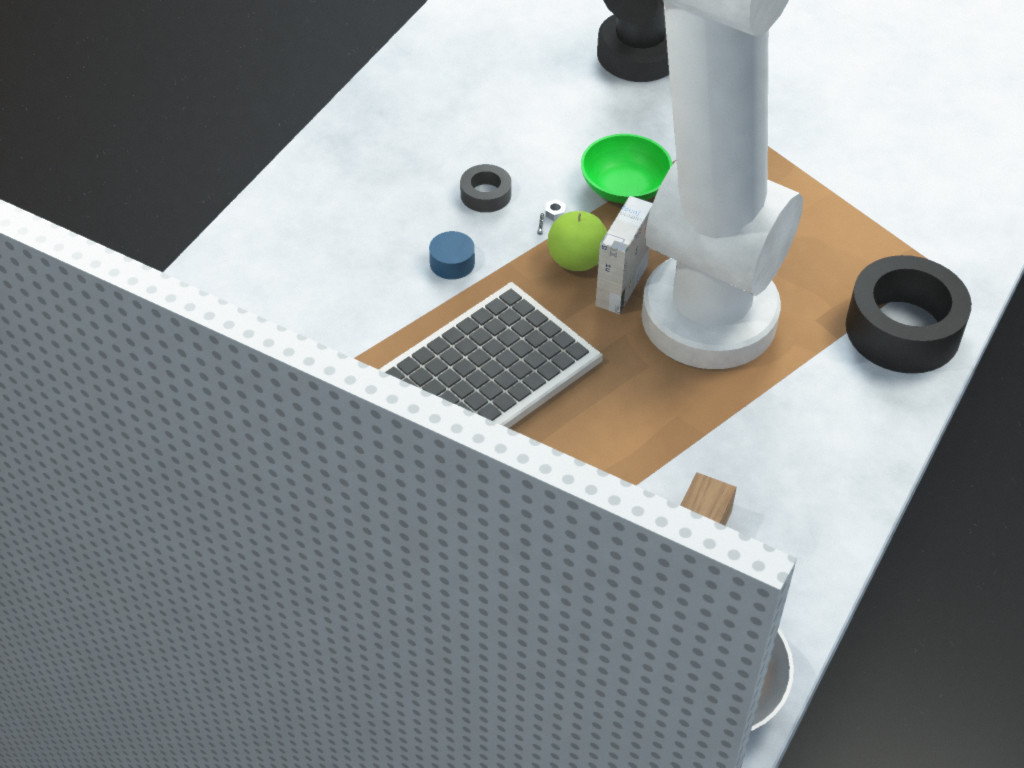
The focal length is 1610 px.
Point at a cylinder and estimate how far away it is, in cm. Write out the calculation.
Pixel: (452, 255)
Endpoints: (452, 231), (452, 279)
Apparent span = 279 - 231 = 48 px
True span ≈ 5.1 cm
Distance from the camera = focal length × true span / apparent span = 1610 × 5.1 / 48 = 171.1 cm
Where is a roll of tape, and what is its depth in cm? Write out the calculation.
Pixel: (919, 291)
Endpoints: (851, 297), (963, 331)
Apparent span = √((963 - 851)² + (331 - 297)²) = 117 px
True span ≈ 11.0 cm
Distance from the camera = focal length × true span / apparent span = 1610 × 11.0 / 117 = 151.4 cm
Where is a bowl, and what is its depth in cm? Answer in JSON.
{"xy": [625, 167], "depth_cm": 174.0}
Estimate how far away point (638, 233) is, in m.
1.56
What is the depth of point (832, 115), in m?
1.80
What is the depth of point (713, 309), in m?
1.53
